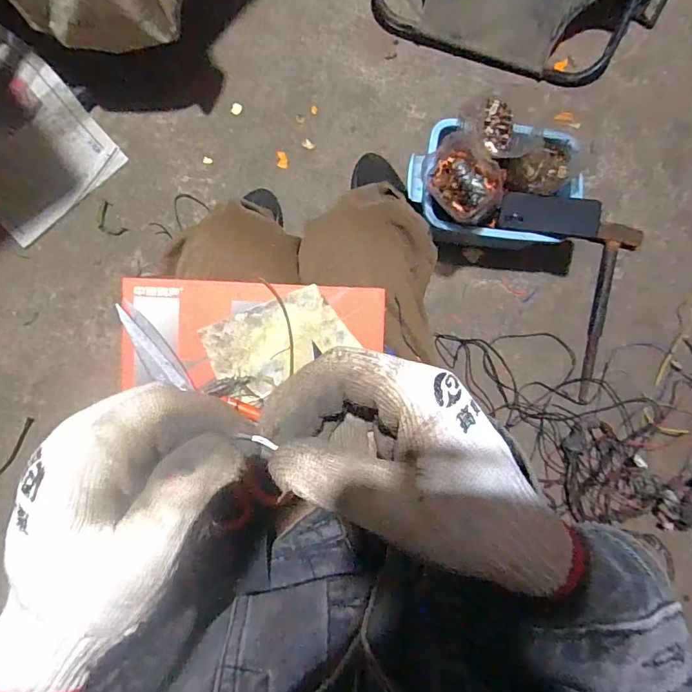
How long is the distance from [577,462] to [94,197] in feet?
3.54

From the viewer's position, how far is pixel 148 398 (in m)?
0.18

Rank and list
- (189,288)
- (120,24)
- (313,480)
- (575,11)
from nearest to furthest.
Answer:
(313,480) → (189,288) → (120,24) → (575,11)

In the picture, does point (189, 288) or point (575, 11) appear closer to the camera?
point (189, 288)

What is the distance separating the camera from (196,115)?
2.989 feet

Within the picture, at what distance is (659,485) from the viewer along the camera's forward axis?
897 mm

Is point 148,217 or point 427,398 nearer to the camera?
point 427,398

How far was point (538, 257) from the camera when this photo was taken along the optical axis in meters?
0.91

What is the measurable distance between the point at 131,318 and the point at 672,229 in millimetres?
1013

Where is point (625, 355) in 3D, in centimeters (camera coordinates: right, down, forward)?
(55.3, 1.8, 91.7)

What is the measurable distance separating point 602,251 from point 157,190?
0.88m

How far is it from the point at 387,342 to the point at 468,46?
0.75 metres

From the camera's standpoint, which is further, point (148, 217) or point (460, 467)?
point (148, 217)

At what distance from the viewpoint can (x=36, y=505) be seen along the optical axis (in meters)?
0.17

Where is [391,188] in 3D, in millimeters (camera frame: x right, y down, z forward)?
(79, -274, 803)

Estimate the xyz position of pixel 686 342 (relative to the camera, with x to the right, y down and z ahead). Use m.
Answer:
(0.672, -0.008, 0.914)

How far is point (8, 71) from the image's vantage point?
85.7cm

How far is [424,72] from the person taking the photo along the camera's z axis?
0.92m

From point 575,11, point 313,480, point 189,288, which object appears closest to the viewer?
point 313,480

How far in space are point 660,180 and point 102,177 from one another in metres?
1.09

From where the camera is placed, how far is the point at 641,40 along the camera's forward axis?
90.5 centimetres

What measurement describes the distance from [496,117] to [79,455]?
0.78 meters

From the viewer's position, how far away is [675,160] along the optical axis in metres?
0.91
